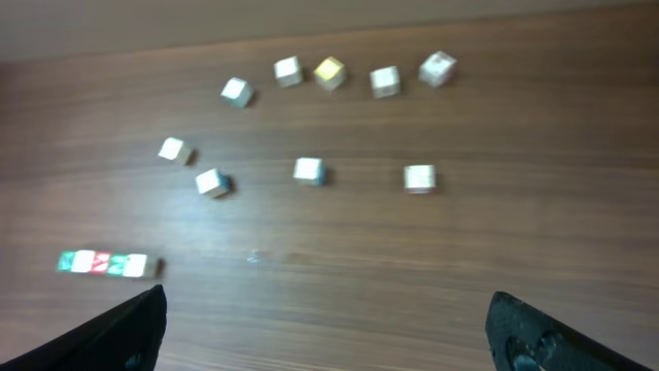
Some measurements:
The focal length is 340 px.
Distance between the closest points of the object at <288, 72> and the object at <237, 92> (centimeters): 4.7 centimetres
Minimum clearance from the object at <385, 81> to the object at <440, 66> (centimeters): 2.8 centimetres
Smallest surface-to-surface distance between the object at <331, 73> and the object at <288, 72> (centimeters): 2.5 centimetres
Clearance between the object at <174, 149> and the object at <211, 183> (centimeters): 4.0 centimetres
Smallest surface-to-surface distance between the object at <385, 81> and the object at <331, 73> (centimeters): 3.9 centimetres
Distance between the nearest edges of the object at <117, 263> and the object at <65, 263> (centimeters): 6.4 centimetres
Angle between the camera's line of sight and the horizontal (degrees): 70°
